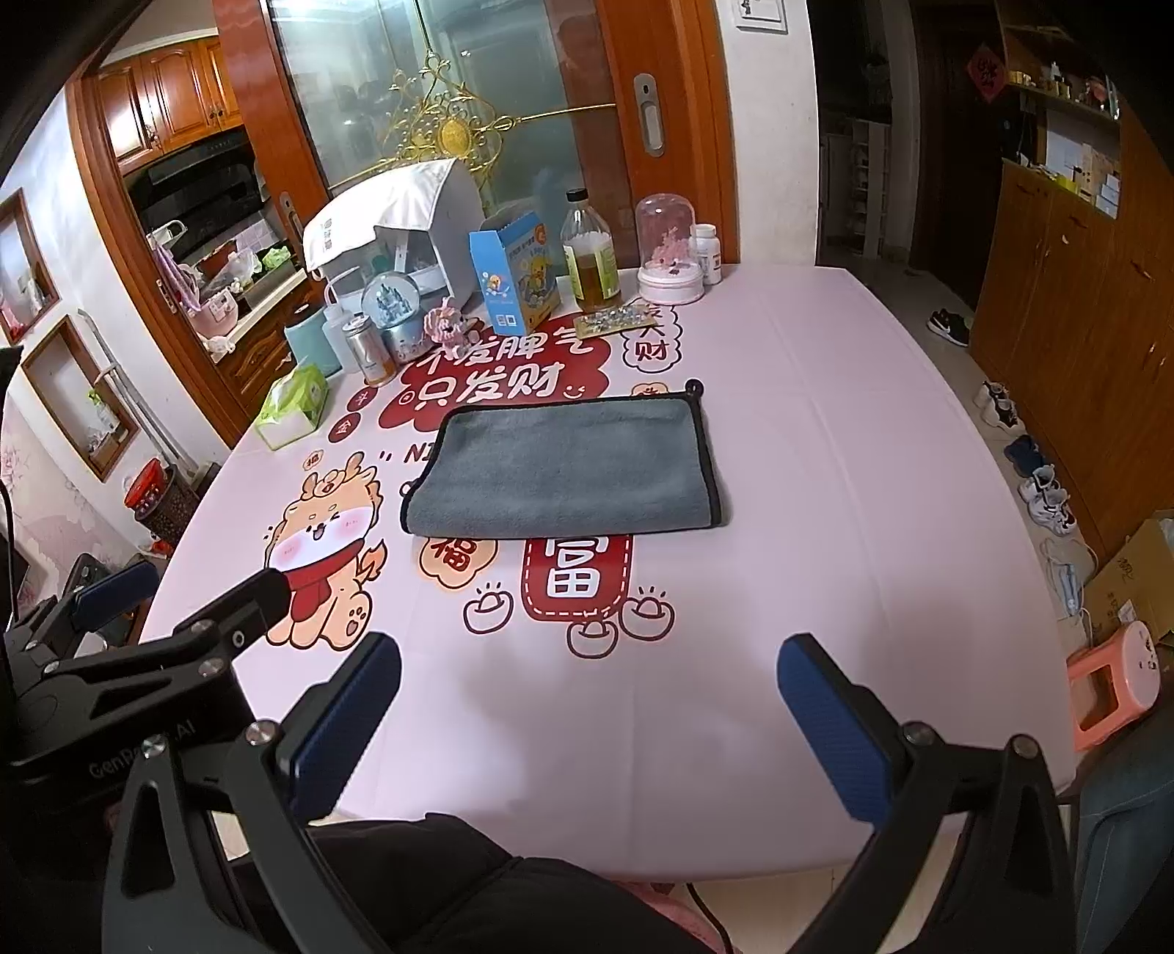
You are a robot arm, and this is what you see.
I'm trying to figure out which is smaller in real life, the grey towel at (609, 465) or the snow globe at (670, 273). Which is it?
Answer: snow globe
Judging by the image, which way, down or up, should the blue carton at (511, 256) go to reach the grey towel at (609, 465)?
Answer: down
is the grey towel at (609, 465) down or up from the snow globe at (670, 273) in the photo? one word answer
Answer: down
